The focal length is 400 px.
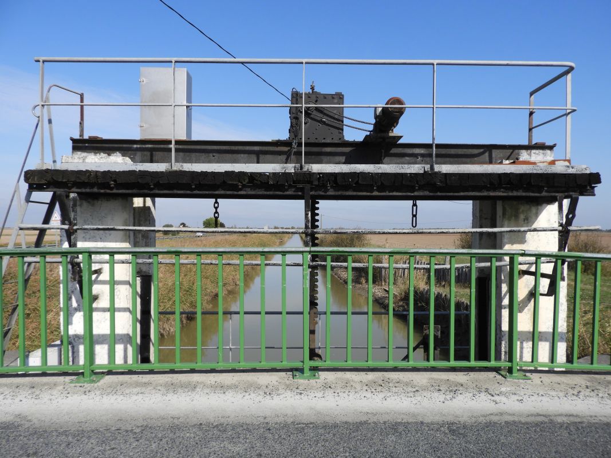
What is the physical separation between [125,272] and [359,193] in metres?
3.61

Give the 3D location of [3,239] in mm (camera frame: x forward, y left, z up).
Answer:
(54375, 41114, -1441)

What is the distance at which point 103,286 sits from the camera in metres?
5.73

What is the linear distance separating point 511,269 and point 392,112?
2964 millimetres

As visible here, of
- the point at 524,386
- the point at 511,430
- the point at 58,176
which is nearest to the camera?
the point at 511,430

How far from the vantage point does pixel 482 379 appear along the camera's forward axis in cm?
362

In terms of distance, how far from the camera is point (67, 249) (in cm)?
354

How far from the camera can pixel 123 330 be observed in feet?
19.0

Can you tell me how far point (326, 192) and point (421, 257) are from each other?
66.2ft

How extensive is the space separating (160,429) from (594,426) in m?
3.05

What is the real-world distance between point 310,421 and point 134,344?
168 cm

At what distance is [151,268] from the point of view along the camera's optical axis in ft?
23.3

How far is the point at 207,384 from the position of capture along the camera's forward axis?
3.45 metres

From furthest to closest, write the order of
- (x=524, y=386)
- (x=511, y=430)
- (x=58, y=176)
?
(x=58, y=176) > (x=524, y=386) > (x=511, y=430)

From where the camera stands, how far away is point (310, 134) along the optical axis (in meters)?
6.68

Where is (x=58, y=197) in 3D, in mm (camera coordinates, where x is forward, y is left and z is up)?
(5375, 3325, 420)

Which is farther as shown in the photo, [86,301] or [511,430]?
[86,301]

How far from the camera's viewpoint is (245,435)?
2.64m

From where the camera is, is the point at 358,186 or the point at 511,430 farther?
the point at 358,186

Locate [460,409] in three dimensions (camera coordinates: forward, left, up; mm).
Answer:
(3037, -1174, -1368)

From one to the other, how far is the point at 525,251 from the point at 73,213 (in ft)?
17.6

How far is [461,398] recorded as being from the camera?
3209 millimetres

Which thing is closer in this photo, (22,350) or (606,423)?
(606,423)
